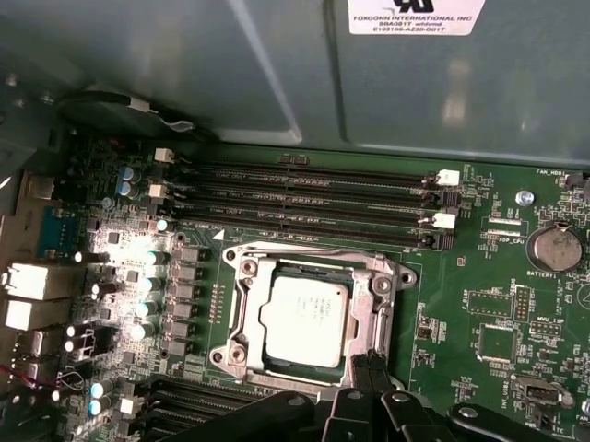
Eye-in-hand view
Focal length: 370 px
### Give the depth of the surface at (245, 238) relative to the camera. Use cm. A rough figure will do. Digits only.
20

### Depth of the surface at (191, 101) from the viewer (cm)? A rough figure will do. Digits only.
17

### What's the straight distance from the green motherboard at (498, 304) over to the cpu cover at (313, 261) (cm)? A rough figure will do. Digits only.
9

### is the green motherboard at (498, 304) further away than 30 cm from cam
nope

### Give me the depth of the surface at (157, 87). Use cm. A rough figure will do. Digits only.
16

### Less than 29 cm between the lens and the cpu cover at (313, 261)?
yep

